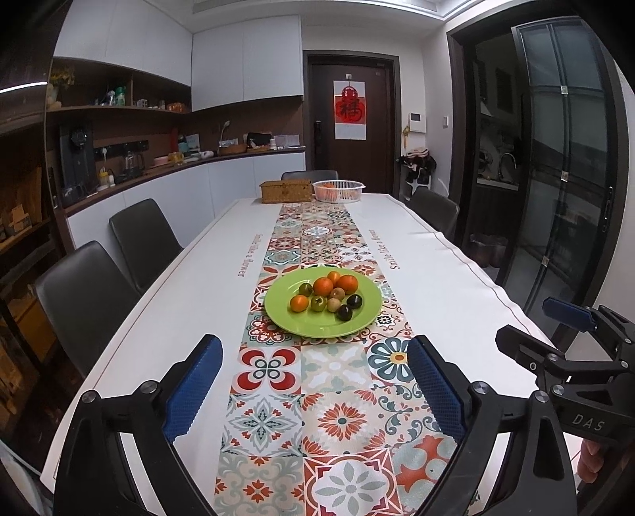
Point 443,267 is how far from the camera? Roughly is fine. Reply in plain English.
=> It's about 0.58 m away.
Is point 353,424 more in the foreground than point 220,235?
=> Yes
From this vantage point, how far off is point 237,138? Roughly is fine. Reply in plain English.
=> It's about 2.04 m away.
